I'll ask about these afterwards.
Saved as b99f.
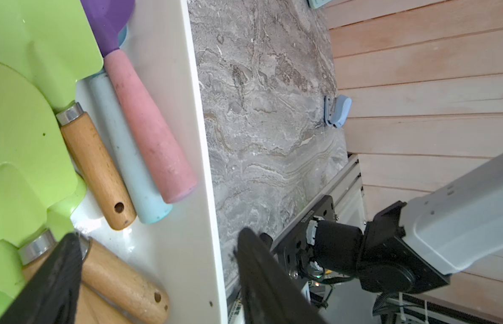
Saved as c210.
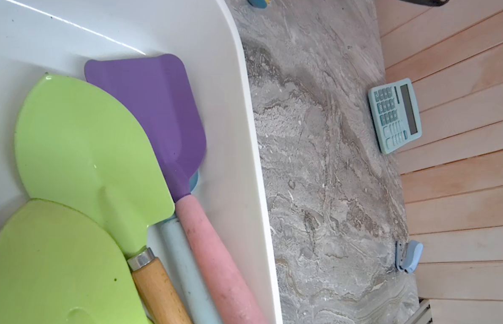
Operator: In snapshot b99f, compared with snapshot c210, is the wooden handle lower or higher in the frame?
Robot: higher
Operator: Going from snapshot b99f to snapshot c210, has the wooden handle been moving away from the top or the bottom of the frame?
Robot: the top
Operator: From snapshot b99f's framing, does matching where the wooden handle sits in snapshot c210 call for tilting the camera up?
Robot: yes
